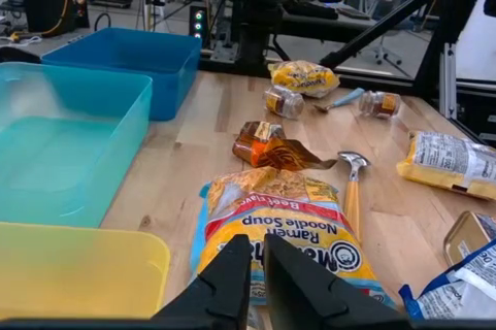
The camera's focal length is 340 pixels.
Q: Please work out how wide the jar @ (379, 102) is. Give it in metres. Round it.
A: Approximately 0.04 metres.
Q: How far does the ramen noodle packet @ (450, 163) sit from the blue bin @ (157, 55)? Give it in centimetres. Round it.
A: ~53 centimetres
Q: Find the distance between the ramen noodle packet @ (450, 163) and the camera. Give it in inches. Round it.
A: It's about 15 inches away.
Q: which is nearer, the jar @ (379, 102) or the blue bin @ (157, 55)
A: the jar
